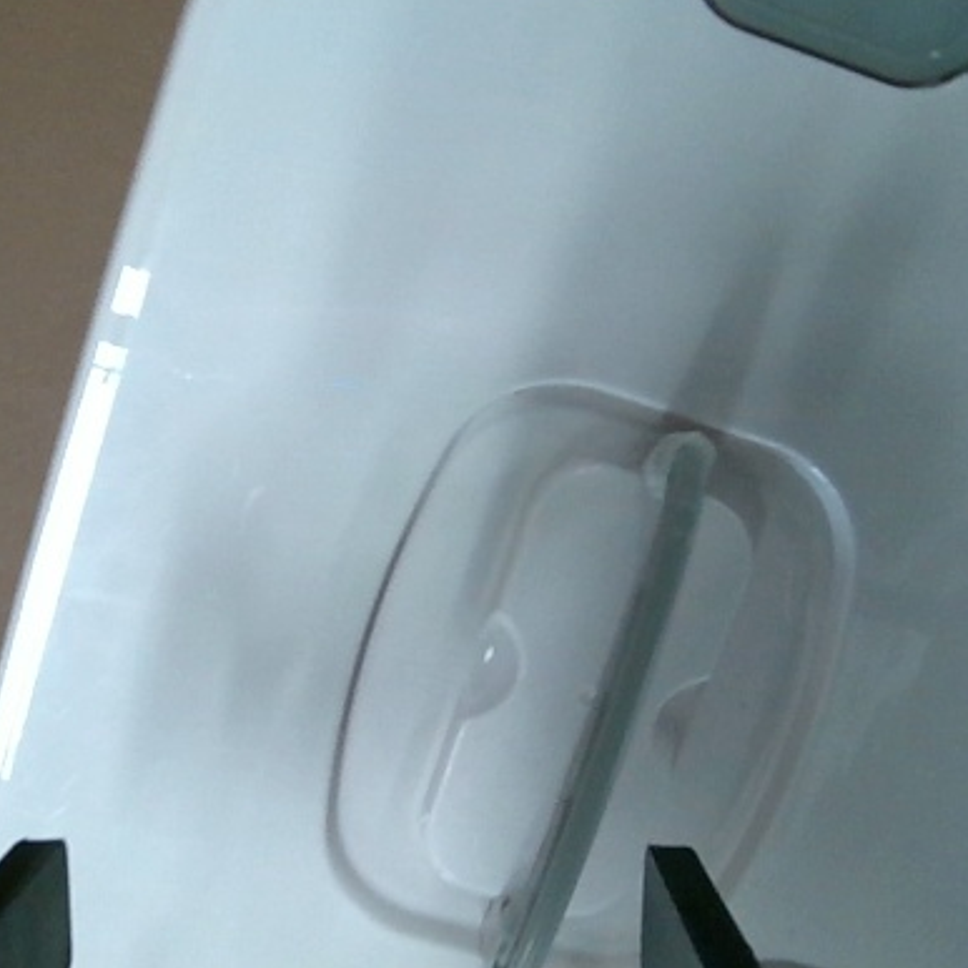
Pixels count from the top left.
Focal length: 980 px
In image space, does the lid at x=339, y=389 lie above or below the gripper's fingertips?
In the frame, the lid at x=339, y=389 is above the gripper's fingertips.
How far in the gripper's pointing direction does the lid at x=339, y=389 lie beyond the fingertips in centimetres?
4.4 cm from the fingertips.
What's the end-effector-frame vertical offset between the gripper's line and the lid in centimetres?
Looks like 8.1 cm up.
